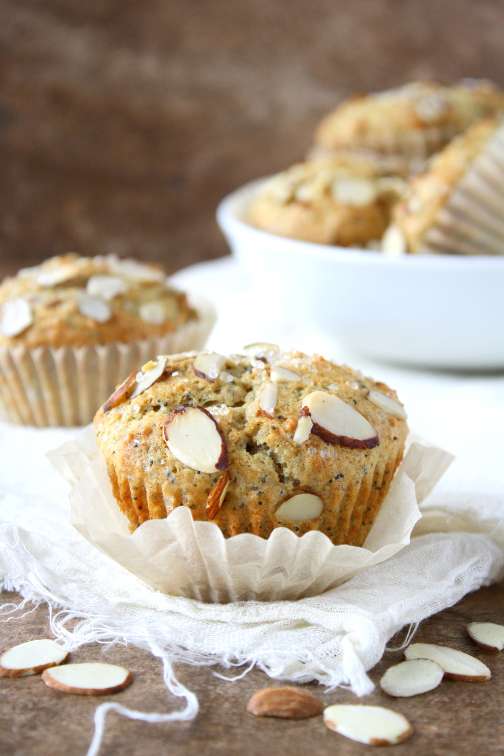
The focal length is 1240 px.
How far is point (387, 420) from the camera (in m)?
0.306
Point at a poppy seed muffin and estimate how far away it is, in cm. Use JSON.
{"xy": [254, 442], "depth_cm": 29.2}
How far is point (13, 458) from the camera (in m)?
0.366
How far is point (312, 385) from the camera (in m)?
0.304
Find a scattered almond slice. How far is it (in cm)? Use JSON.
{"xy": [88, 678], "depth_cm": 26.5}
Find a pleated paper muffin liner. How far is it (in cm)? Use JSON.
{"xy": [241, 555], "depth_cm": 28.0}
